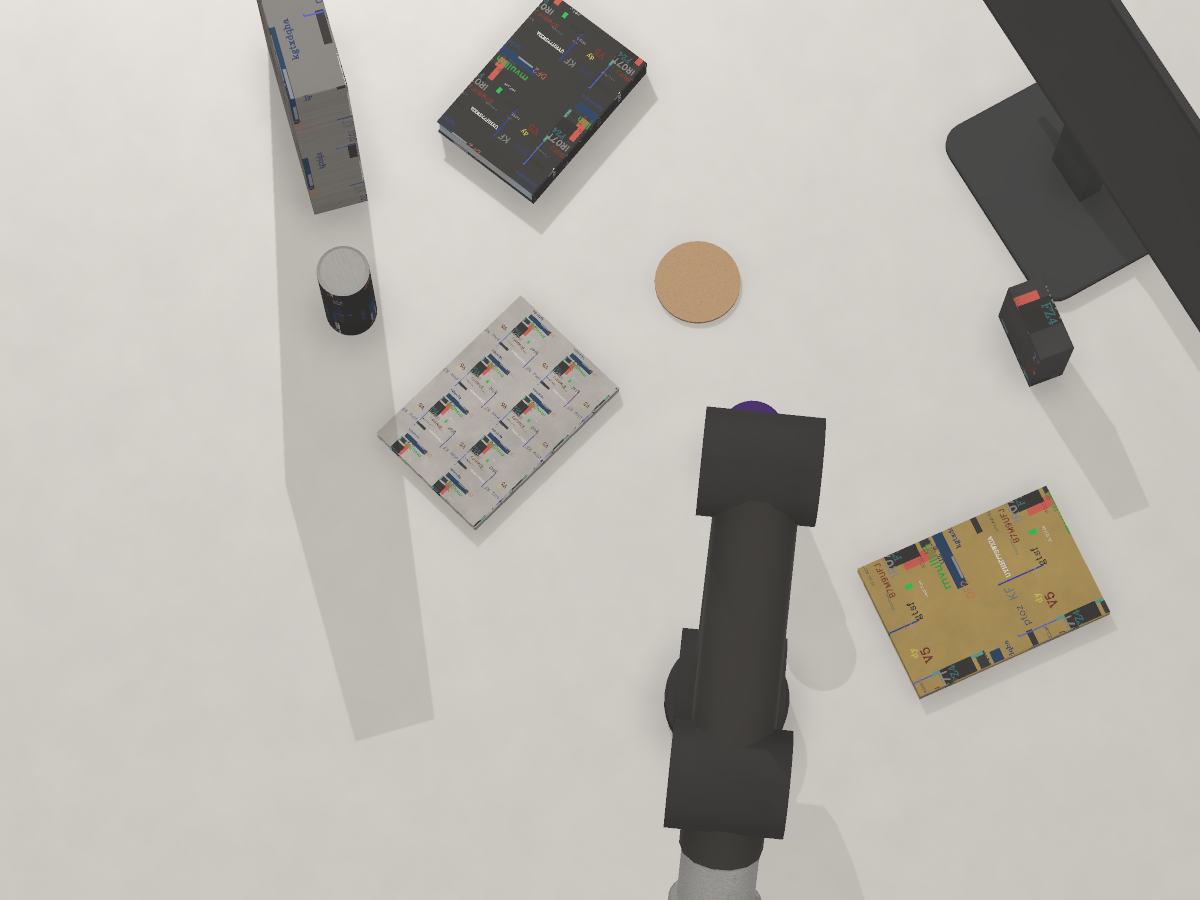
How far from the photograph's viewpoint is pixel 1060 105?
3.38 m

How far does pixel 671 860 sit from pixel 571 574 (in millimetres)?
308

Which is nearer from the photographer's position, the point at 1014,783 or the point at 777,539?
the point at 777,539

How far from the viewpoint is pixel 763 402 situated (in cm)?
346.0

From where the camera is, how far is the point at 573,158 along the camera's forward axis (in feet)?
11.60

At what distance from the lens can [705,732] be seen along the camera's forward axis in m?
2.85

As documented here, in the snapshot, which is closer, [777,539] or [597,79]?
[777,539]

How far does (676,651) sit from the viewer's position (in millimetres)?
3386

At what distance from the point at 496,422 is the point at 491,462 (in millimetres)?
43

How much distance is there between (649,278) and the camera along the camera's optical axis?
3.50m

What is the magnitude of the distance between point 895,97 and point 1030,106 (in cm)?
14.2

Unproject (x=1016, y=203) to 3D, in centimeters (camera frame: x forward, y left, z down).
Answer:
(351.1, -43.5, -25.7)

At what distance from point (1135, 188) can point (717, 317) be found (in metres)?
0.46

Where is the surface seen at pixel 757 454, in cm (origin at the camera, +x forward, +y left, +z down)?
(283.8, -13.3, 0.4)

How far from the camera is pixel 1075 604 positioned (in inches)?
133.49

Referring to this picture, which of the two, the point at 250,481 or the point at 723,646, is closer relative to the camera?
the point at 723,646

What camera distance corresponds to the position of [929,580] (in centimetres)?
339.7
